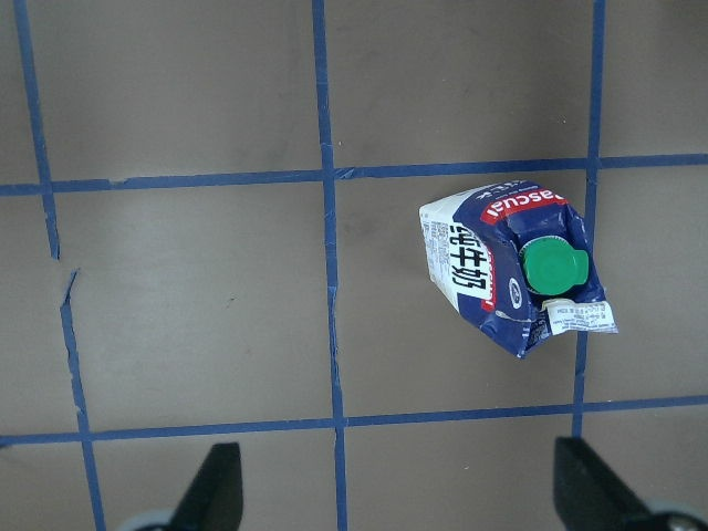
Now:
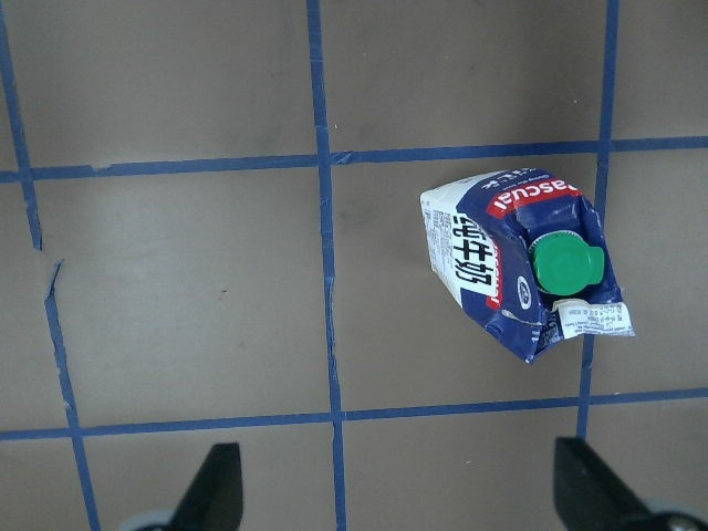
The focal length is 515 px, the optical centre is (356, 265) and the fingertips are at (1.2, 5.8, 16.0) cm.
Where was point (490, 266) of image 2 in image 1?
[484, 270]
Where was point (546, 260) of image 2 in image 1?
[535, 263]
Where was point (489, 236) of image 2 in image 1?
[483, 242]
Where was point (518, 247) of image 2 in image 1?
[509, 250]
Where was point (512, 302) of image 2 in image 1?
[505, 303]
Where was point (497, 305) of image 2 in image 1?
[491, 307]
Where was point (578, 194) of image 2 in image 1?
[564, 202]
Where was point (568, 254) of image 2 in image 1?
[555, 257]
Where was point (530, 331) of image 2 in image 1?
[521, 328]
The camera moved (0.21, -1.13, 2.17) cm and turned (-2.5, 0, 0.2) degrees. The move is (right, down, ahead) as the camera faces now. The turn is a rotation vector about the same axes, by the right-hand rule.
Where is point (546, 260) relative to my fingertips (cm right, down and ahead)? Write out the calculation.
In image 1: (535, 263)
Lens distortion: small
With the camera's turn undone = (535, 263) rotated by (2.5, 0, -0.2) degrees = (535, 240)
Shift in y = 240 - 260 = -20 px
Pixels from centre = 240 - 265 = -25 px
Depth = (focal length * move down - pixels from centre * move ahead) / shift = (515 * (-1.13) - (-25) * 2.17) / (-20) = (-581.95 - (-54.25)) / (-20) = -527.7 / (-20) = 26.4 cm
Right of the camera = (x - centre x) * depth / focal length = (546 - 356) * 26.4 / 515 = 9.7 cm
Down from the camera = (y - centre y) * depth / focal length = (260 - 265) * 26.4 / 515 = -0.3 cm
Offset = (right, down, depth) - fingertips = (9.7, -0.3, 26.4) - (1.2, 5.8, 16.0) = (8.5, -6.1, 10.4) cm
Between the fingers? no
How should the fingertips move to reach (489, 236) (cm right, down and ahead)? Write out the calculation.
In image 1: (483, 242)
Lens distortion: small
With the camera's turn undone = (483, 242) rotated by (2.5, 0, -0.2) degrees = (483, 219)
Shift in y = 219 - 236 = -17 px
Pixels from centre = 219 - 265 = -46 px
Depth = (focal length * move down - pixels from centre * move ahead) / shift = (515 * (-1.13) - (-46) * 2.17) / (-17) = (-581.95 - (-99.82)) / (-17) = -482.13 / (-17) = 28.4 cm
Right of the camera = (x - centre x) * depth / focal length = (489 - 356) * 28.4 / 515 = 7.3 cm
Down from the camera = (y - centre y) * depth / focal length = (236 - 265) * 28.4 / 515 = -1.6 cm
Offset = (right, down, depth) - fingertips = (7.3, -1.6, 28.4) - (1.2, 5.8, 16.0) = (6.1, -7.4, 12.4) cm
Between the fingers? no
